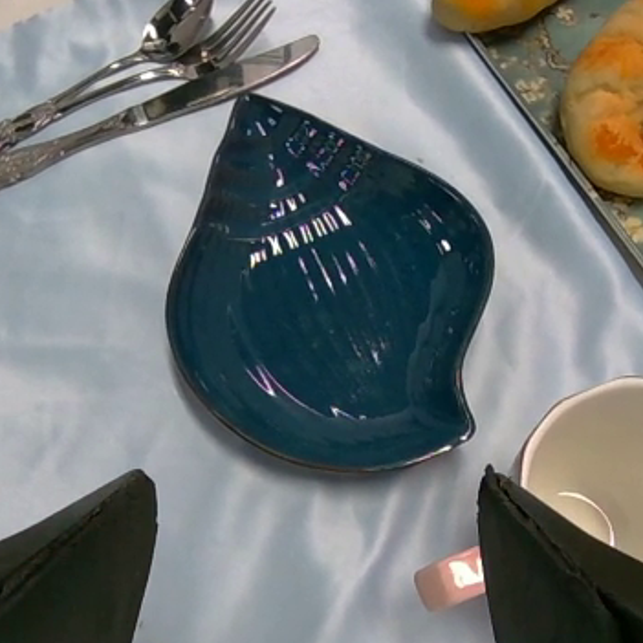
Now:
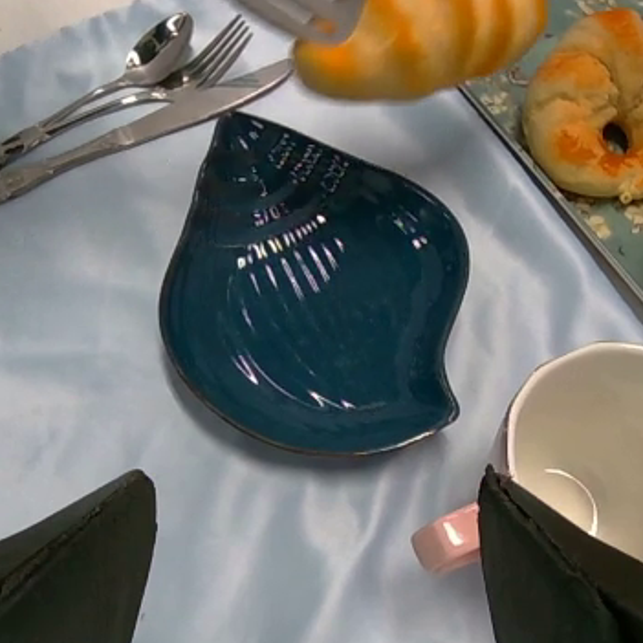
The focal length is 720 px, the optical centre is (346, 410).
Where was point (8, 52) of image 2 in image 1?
[20, 21]
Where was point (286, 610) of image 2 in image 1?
[287, 627]
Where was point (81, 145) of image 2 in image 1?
[94, 125]
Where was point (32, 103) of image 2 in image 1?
[44, 77]
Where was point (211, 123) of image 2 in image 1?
[229, 105]
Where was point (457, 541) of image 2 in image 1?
[463, 582]
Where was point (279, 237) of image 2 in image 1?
[295, 231]
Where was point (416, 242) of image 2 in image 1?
[440, 246]
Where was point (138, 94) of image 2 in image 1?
[154, 70]
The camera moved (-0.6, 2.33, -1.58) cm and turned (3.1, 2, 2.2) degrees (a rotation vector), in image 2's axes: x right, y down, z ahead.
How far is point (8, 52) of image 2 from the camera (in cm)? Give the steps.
Same point in image 1: (20, 21)
Lens distortion: small
Without the rotation = (20, 21) rotated by (-3.1, -2, -2.2) degrees = (-15, 77)
Parallax in y = 77 - 52 = 25 px
Pixels from centre = 77 - 410 = -333 px
Depth = (focal length * move down - pixels from centre * move ahead) / parallax = (720 * 2.33 - (-333) * (-1.58)) / 25 = (1677.6 - 526.14) / 25 = 1151.46 / 25 = 46.1 cm
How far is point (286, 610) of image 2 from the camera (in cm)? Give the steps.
Same point in image 1: (287, 627)
Lens distortion: small
Without the rotation = (287, 627) rotated by (-3.1, -2, -2.2) degrees = (270, 674)
Parallax in y = 674 - 610 = 64 px
Pixels from centre = 674 - 410 = 264 px
Depth = (focal length * move down - pixels from centre * move ahead) / parallax = (720 * 2.33 - 264 * (-1.58)) / 64 = (1677.6 - (-417.12)) / 64 = 2094.72 / 64 = 32.7 cm
